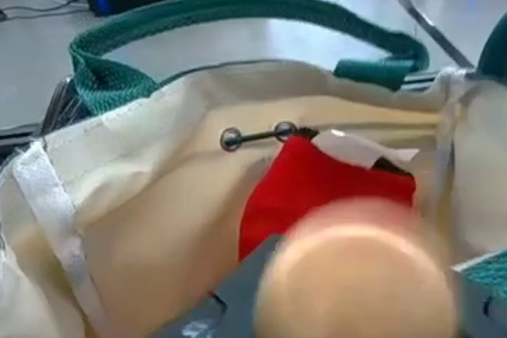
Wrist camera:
So if I just push forward from here, do I pass within 0.04 m of the handle @ (110, 82)? No.
What is the current distance between the fingertips and the bag @ (100, 248)? 0.096 m.
how far is the handle @ (110, 82) in front of gripper along the direction its pointing 0.076 m.
